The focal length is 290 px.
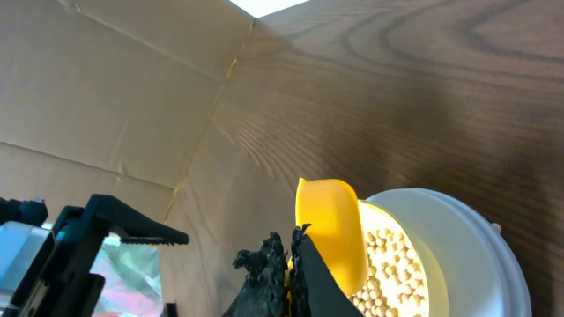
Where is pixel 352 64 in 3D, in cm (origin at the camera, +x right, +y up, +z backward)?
(10.6, 13.2, -40.9)

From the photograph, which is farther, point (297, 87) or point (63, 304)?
point (297, 87)

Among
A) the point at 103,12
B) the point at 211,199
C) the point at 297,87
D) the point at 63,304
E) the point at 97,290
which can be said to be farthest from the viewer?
the point at 103,12

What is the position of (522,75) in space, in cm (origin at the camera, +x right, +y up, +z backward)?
(19.3, 6.5, -22.5)

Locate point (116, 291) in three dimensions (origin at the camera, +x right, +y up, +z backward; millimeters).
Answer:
(-564, -467, -985)

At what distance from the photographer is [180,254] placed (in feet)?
2.405

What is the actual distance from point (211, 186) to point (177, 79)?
363 mm

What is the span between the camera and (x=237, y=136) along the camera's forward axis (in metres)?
0.680

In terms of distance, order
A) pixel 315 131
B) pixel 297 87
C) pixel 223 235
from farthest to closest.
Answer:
pixel 223 235 > pixel 297 87 > pixel 315 131

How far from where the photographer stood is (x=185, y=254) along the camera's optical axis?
2.288 feet

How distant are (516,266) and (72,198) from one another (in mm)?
1004

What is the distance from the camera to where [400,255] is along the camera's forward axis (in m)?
0.210

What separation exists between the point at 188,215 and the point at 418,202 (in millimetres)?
679

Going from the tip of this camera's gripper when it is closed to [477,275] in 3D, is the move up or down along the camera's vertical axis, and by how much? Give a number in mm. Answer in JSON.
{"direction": "down", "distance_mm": 37}

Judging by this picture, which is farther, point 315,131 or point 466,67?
point 315,131

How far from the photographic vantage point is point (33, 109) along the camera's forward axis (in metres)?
0.730

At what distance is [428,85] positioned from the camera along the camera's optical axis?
0.960 feet

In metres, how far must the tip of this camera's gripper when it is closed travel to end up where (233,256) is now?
0.440

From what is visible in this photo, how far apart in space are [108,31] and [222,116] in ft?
1.203

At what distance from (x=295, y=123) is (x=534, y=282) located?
35.8 cm

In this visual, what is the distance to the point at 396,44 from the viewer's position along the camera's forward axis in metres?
0.351

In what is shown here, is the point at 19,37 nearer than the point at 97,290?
No

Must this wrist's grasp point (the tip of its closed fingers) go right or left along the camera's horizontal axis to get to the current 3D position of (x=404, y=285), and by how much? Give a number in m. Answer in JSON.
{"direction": "right", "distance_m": 0.088}

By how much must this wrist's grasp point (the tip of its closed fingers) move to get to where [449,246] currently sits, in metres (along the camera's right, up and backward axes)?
(0.114, -0.025, -0.094)

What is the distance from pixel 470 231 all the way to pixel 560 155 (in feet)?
0.267

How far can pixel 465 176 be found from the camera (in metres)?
0.235

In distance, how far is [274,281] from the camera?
0.070 meters
